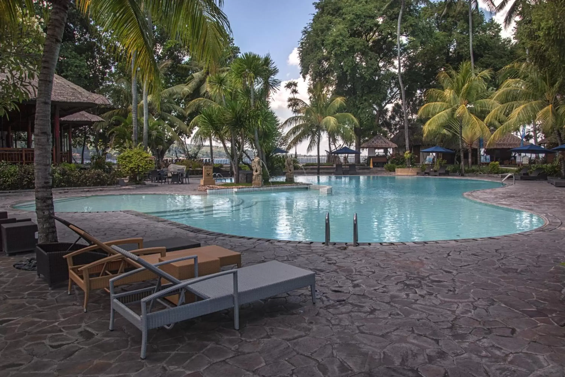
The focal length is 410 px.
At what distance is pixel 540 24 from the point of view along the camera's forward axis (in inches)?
397

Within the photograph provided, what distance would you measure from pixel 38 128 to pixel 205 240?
3.08 metres

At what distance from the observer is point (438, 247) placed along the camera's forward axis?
21.5 ft

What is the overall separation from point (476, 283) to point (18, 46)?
6897mm

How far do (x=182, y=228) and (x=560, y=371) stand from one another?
6.92 m

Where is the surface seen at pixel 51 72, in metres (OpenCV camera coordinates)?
(-2.87, -1.44, 5.14)

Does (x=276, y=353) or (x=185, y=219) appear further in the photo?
(x=185, y=219)

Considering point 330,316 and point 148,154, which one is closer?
point 330,316

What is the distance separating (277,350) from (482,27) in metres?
39.3

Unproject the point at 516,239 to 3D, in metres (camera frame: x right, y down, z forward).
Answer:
(4.03, 0.87, 7.12)

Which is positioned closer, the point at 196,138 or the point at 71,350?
the point at 71,350

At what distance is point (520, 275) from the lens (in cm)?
496

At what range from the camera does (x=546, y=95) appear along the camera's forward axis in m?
21.5

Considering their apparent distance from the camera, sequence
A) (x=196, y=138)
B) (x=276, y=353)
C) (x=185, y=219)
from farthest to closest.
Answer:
(x=196, y=138), (x=185, y=219), (x=276, y=353)

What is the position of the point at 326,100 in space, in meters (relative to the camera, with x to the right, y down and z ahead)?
(3.50, -7.01, 33.09)

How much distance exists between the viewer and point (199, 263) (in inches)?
162

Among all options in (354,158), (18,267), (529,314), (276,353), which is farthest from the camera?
(354,158)

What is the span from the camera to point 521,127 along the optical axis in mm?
31422

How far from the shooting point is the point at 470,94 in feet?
90.3

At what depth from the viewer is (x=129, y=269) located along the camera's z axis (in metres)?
4.50

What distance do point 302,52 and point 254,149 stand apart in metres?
21.4

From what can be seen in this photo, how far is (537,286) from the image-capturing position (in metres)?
4.54

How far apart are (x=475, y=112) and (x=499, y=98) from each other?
8.42 feet
